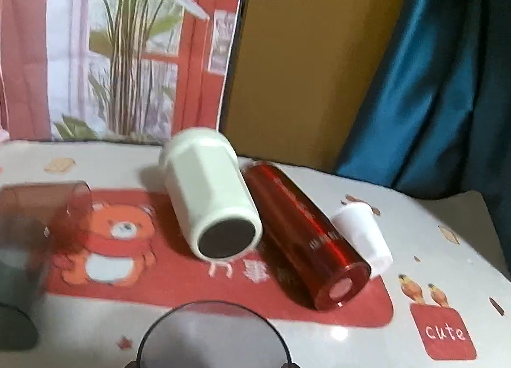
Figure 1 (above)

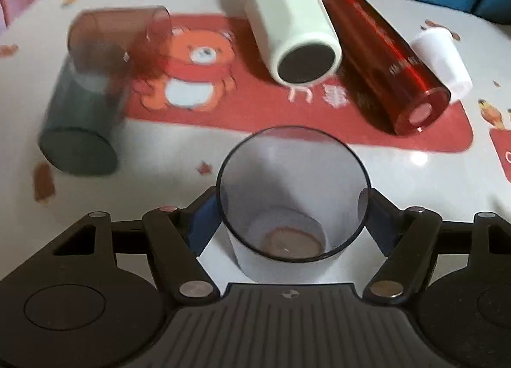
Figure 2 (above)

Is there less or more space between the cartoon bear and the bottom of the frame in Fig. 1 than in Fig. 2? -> less
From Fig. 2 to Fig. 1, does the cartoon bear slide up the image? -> no
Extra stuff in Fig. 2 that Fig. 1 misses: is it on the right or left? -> left
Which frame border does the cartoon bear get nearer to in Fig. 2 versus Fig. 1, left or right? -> right
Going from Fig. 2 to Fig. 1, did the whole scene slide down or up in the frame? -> down
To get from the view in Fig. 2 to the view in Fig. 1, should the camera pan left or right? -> right
